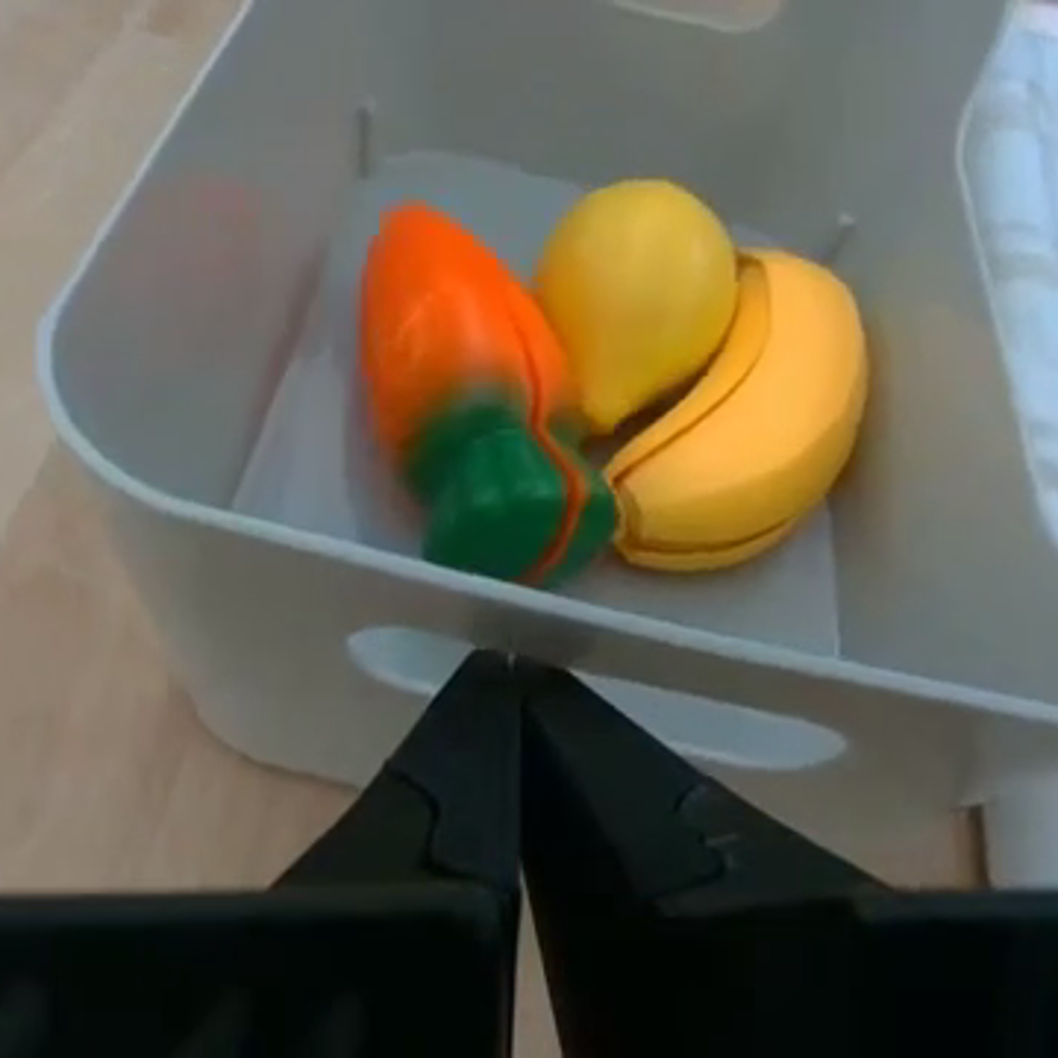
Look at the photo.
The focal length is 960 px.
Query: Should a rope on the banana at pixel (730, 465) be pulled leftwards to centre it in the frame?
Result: yes
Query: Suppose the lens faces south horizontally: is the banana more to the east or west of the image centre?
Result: west
